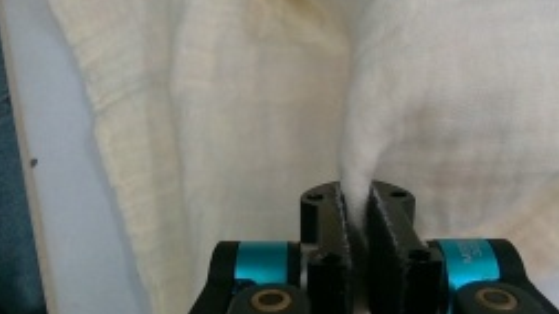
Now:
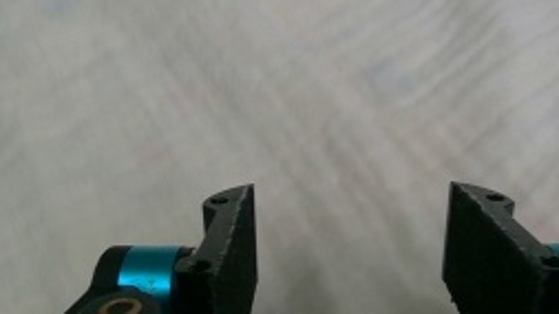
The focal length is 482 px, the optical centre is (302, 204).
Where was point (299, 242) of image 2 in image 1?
out of view
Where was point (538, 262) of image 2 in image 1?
on the gripper
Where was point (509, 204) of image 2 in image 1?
on the gripper
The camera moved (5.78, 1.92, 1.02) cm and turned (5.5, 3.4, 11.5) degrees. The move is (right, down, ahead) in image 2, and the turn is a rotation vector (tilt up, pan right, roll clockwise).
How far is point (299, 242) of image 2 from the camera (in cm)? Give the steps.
Match in image 1: out of view, so can't triangulate
Estimated depth: about 12.5 cm
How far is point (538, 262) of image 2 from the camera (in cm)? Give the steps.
Match in image 1: it moves with the camera, so can't triangulate
Estimated depth: about 6.9 cm
